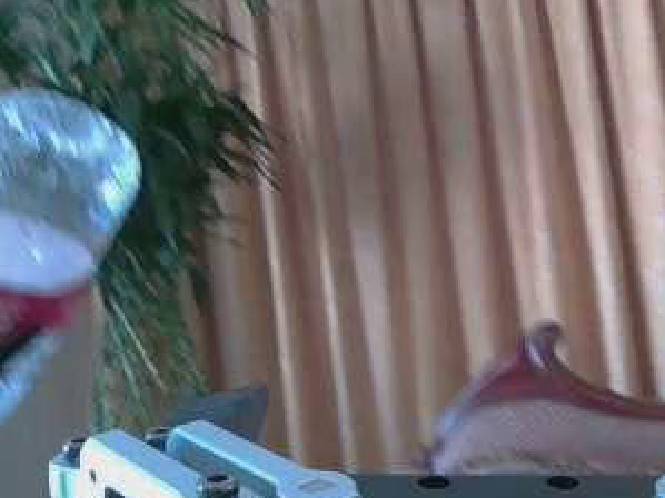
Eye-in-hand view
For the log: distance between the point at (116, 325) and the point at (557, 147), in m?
Roughly 1.24 meters.
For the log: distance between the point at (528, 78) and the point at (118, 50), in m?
Roughly 1.09 meters.
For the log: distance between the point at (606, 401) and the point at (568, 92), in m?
Roughly 0.93 meters.
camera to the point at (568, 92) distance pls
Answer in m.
Roughly 2.32 meters.
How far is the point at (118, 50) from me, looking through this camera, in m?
Roughly 2.23 meters.
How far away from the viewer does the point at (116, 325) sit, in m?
Roughly 2.21 meters.
